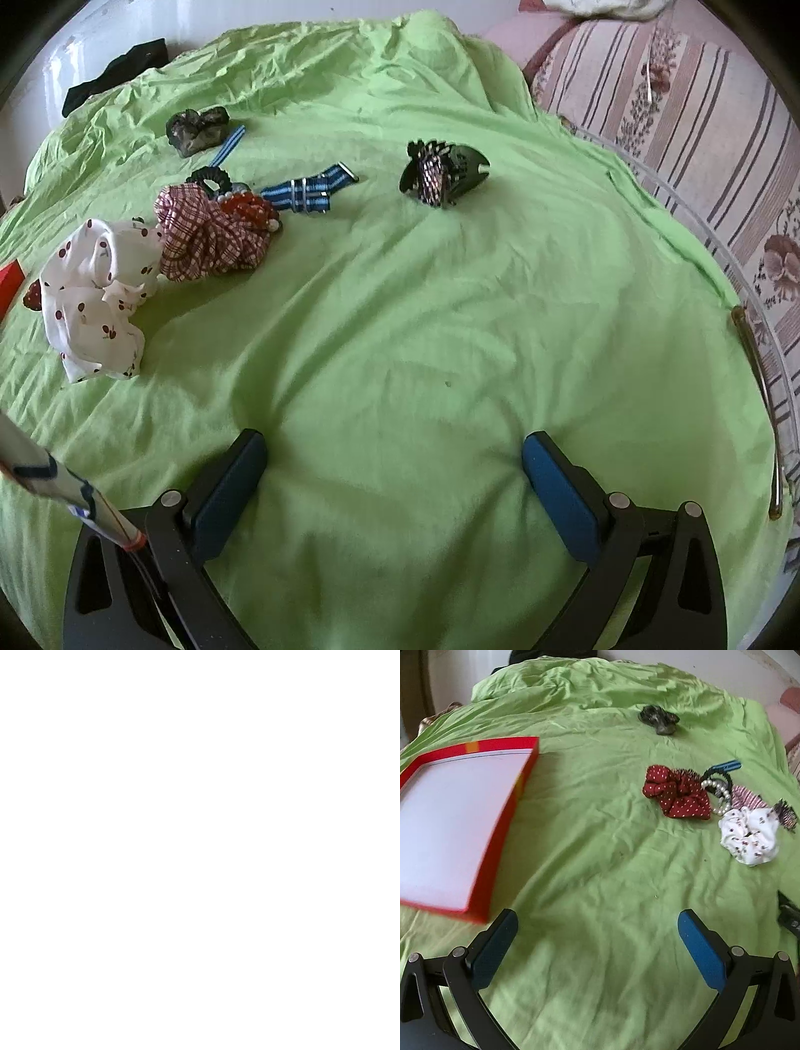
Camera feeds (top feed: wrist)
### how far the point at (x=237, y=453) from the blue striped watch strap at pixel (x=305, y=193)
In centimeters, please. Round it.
15

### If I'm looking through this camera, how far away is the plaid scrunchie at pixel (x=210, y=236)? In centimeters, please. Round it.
13

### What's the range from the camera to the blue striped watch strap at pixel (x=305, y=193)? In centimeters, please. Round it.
16

